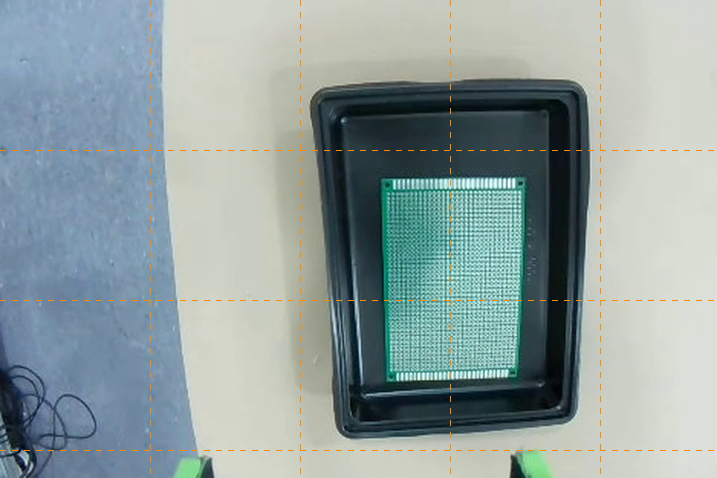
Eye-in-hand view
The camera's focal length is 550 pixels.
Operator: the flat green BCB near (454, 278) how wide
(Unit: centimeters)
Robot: Best guess: 8.1 centimeters.
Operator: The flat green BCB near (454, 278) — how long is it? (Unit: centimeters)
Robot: Roughly 11.9 centimeters.
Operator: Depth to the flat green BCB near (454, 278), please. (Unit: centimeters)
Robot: Approximately 30.9 centimeters.
